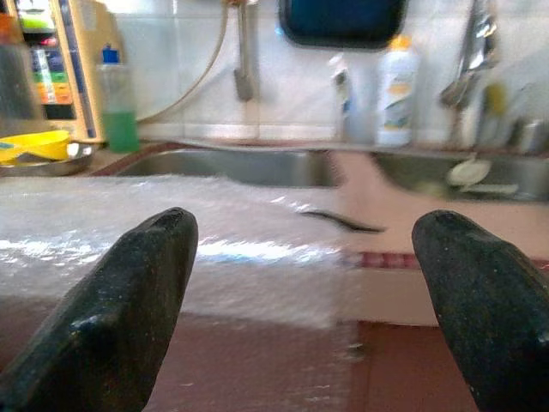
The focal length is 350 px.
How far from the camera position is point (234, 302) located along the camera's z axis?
0.328 meters

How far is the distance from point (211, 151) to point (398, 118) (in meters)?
0.422

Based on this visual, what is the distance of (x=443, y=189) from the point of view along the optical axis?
0.763 metres

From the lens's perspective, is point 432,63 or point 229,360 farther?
point 432,63

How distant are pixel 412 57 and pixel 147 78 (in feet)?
1.981

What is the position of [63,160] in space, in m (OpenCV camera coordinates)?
(-0.343, -0.070, 0.561)

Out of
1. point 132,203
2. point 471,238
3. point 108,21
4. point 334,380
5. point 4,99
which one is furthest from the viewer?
point 108,21

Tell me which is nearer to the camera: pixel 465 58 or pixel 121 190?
pixel 121 190

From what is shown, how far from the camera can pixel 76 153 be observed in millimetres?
606

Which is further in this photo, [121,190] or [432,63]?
[432,63]

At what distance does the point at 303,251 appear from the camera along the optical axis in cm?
32.2

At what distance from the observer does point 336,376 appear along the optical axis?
0.323m

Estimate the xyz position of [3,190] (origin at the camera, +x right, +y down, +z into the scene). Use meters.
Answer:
(-0.357, -0.017, 0.455)

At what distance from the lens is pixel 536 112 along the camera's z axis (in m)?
0.749

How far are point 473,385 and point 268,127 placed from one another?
2.672ft

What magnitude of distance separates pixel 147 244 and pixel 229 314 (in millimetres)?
276

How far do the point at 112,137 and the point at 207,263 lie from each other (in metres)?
0.495

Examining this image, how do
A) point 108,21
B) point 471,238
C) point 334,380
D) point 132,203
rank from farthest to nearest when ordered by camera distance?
point 108,21 → point 132,203 → point 334,380 → point 471,238

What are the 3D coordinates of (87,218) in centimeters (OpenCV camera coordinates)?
(-20.2, 1.7, 37.2)

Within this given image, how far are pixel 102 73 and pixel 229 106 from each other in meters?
0.290

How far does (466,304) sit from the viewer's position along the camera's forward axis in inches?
2.97

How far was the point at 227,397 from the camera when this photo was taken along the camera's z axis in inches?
14.67

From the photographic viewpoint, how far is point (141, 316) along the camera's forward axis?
6.4 centimetres
